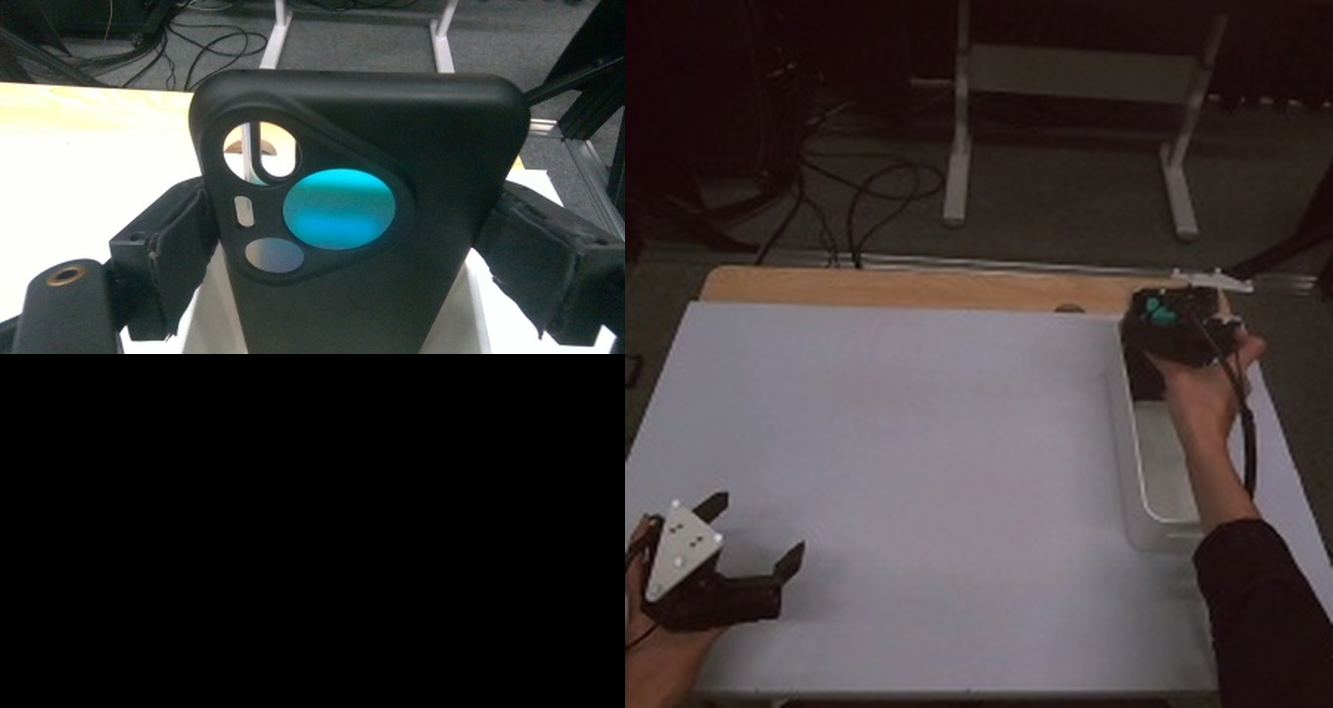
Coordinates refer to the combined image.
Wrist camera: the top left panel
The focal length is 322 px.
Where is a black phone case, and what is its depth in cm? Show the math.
Location: (369, 222)
Endpoints: (214, 212), (487, 212)
Size in pixels = 487 - 214 = 273 px
Real size ~ 6.9 cm
Distance from the camera = focal length * real size / size in pixels = 322 * 6.9 / 273 = 8.1 cm
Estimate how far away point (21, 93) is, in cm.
33.8
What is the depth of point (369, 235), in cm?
8.4
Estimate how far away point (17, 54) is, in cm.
115.7
